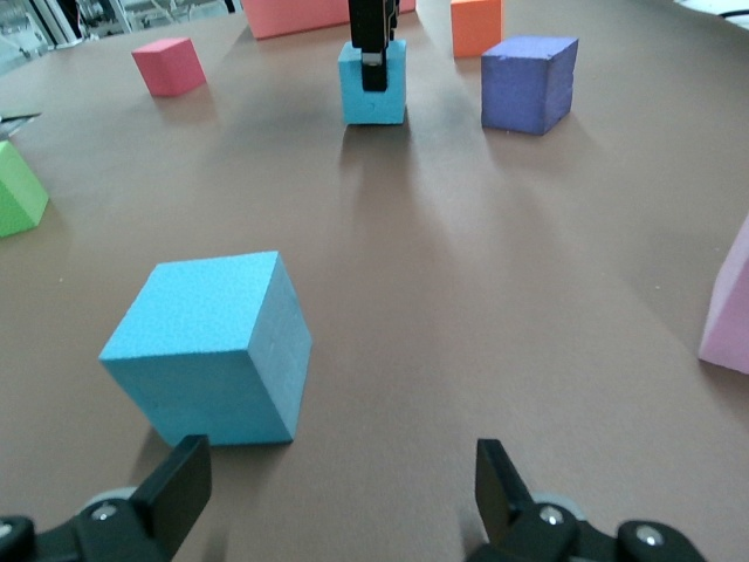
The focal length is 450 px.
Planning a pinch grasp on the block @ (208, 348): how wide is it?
~10 centimetres
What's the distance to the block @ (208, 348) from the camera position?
~17 centimetres
